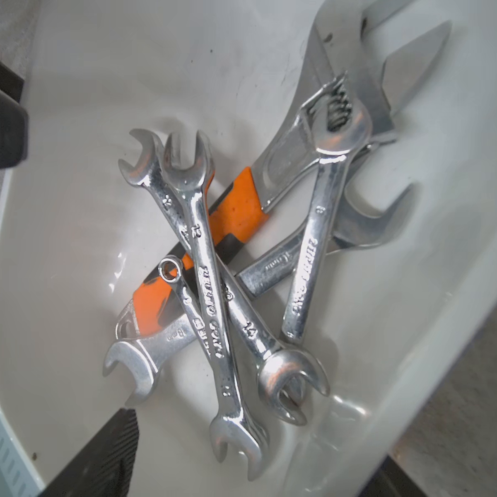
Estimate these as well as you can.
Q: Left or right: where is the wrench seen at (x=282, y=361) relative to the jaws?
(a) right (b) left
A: a
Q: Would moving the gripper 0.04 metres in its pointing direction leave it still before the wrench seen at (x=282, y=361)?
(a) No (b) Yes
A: a
